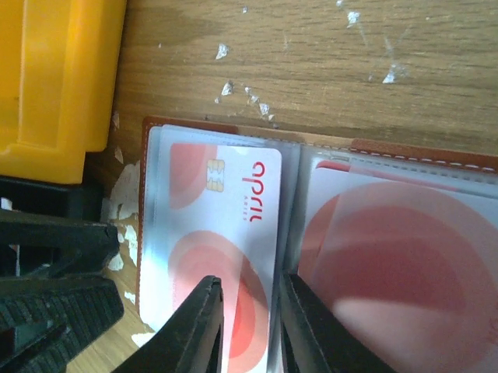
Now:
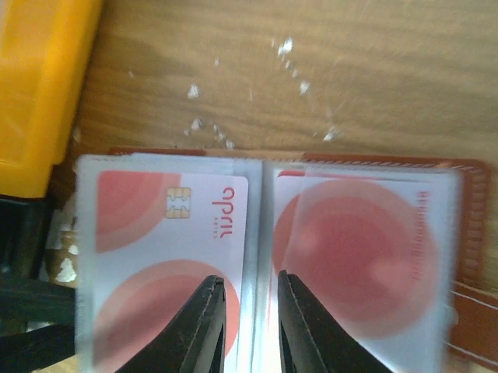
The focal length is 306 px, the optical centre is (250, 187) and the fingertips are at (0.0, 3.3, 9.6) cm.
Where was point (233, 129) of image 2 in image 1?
[267, 88]
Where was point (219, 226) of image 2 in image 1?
[249, 207]
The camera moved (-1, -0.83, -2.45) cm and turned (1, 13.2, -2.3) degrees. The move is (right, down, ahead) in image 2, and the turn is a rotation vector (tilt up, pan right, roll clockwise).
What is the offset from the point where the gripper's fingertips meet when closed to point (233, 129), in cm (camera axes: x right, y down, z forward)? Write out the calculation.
In image 1: (267, 88)
Lens distortion: small
With the camera's turn undone = (267, 88) rotated by (-1, -13.2, 2.3) degrees = (200, 92)
Shift in y = 92 - 129 = -37 px
Pixels from centre = 92 - 187 = -95 px
Depth = (focal length × move down - pixels from centre × move ahead) / shift = (306 × (-0.83) - (-95) × (-2.45)) / (-37) = (-253.98 - 232.75) / (-37) = -486.73 / (-37) = 13.2 cm
Right of the camera = (x - centre x) × depth / focal length = (233 - 250) × 13.2 / 306 = -0.7 cm
Down from the camera = (y - centre y) × depth / focal length = (129 - 187) × 13.2 / 306 = -2.5 cm
Offset = (right, down, depth) - fingertips = (-0.7, -2.5, 13.2) - (0.0, 3.3, 9.6) = (-0.7, -5.8, 3.6) cm
Between the fingers? no
